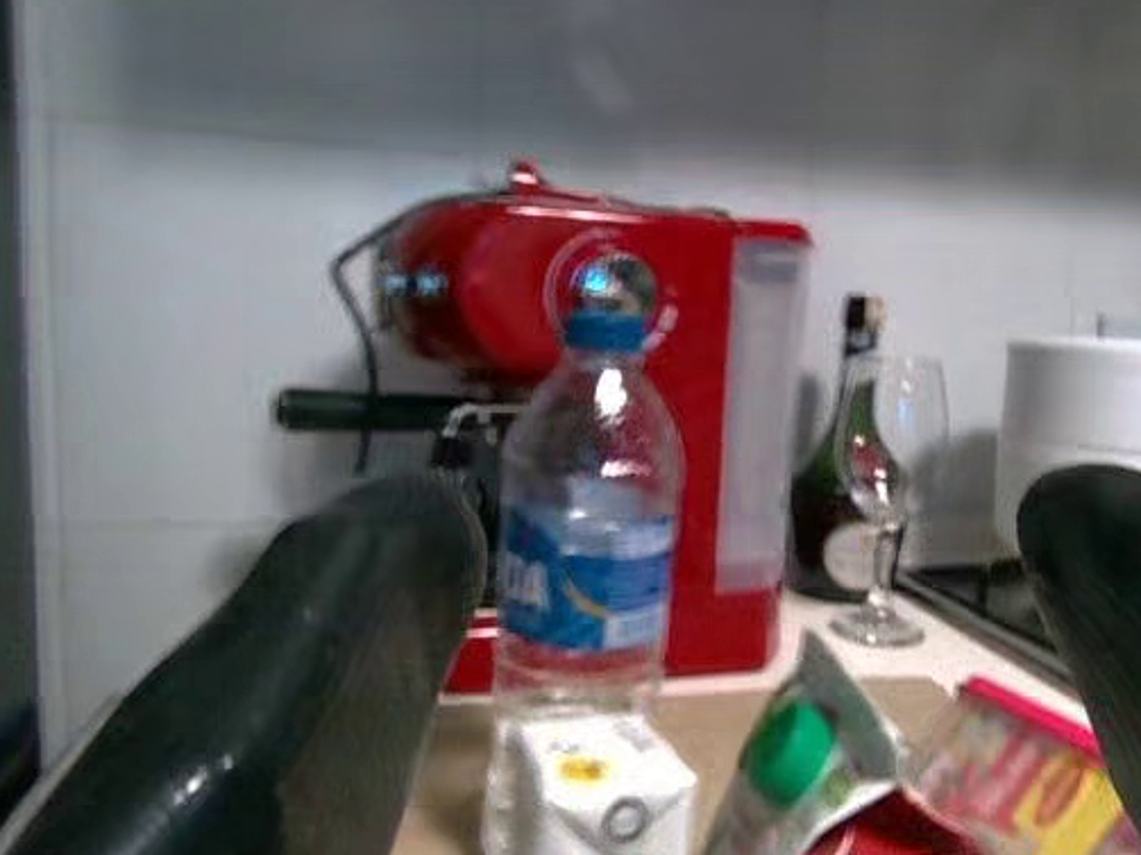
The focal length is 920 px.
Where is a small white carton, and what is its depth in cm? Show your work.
Position in the image: (588, 817)
Endpoints: (513, 828), (688, 840)
Size in pixels = √((688 − 513)² + (840 − 828)²) = 175 px
Actual size ≈ 4.3 cm
Distance from the camera = focal length × actual size ÷ size in pixels = 920 × 4.3 ÷ 175 = 22.6 cm
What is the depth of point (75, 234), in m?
0.62
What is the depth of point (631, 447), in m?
0.31
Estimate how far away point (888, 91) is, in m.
0.81
